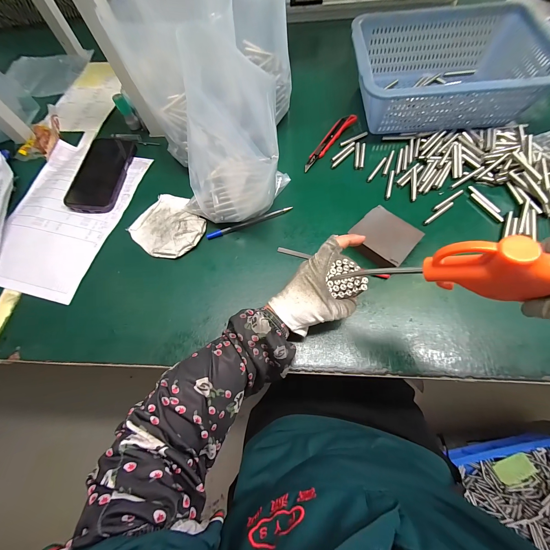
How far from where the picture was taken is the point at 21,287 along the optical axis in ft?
1.263

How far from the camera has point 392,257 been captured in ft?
1.083

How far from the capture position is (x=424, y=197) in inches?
15.55

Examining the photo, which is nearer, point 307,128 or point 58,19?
point 307,128

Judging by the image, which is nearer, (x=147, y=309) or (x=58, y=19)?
(x=147, y=309)

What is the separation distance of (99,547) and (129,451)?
0.179ft

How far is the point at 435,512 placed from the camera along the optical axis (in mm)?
203

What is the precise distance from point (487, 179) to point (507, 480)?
0.889 metres

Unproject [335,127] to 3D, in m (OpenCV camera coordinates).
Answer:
(0.114, -0.275, 0.464)

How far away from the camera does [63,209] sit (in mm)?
436

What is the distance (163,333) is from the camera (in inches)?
13.36

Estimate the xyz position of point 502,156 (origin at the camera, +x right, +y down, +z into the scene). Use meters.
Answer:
(0.358, -0.187, 0.392)

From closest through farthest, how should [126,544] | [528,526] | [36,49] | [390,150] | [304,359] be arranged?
[126,544] → [304,359] → [390,150] → [528,526] → [36,49]

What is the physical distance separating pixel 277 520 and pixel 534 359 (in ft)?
1.090

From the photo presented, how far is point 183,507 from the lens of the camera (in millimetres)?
184

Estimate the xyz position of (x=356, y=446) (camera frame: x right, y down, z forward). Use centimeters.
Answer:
(11.8, 24.7, 35.9)

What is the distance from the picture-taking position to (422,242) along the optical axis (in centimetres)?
36.7

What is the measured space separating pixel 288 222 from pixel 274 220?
0.91 inches

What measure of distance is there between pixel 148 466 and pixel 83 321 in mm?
258

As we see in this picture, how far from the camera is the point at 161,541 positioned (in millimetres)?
161

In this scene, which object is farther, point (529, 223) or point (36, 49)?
point (36, 49)

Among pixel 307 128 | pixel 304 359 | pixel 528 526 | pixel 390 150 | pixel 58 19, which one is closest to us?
pixel 304 359

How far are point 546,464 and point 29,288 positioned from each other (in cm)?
131.4
